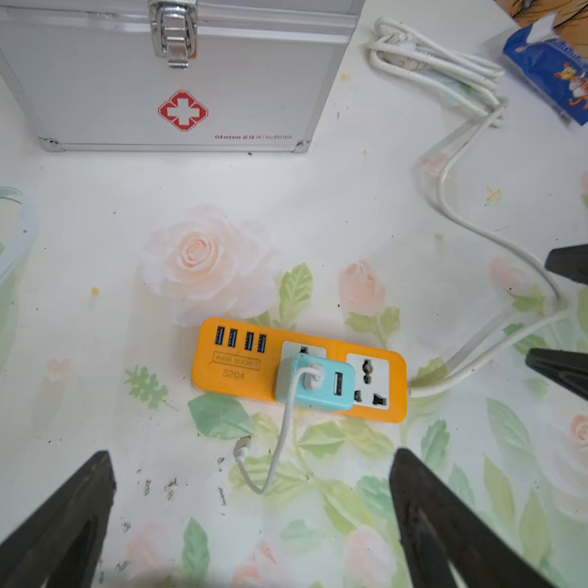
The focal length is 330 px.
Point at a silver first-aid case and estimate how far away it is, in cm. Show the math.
Position in the image: (124, 74)
Edge pixels: (3, 76), (335, 76)
Size in the image = 335 - 3 = 332 px
True size ≈ 24.9 cm
Depth = focal length * true size / size in the image = 330 * 24.9 / 332 = 24.8 cm
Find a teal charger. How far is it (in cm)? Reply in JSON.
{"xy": [332, 399], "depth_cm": 19.5}
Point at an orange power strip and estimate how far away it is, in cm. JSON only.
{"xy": [241, 352], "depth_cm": 24.1}
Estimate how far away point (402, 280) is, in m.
0.316
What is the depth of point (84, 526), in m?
0.080
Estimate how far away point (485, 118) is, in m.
0.406
